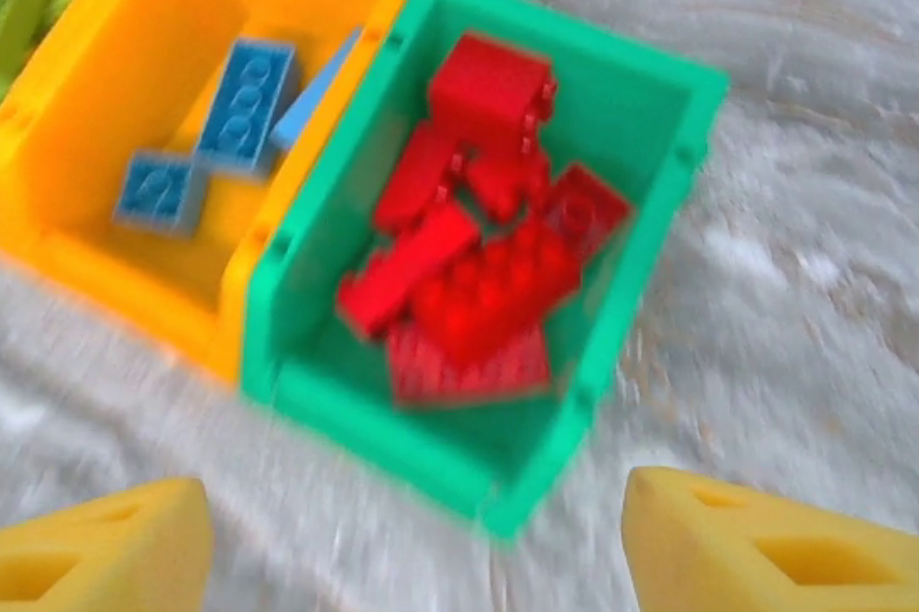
Question: To move the green open-top plastic bin @ x=637, y=109 closer to the middle of the picture, which way would it have to go, right or left?
Answer: left

Question: In the camera's view, which way, left or right, should the small blue brick @ x=261, y=76 be pushed to move it away from the gripper?
Answer: left

Question: To get the small blue brick @ x=261, y=76 more centred, should the arm rotate the camera a bit left?
Answer: yes

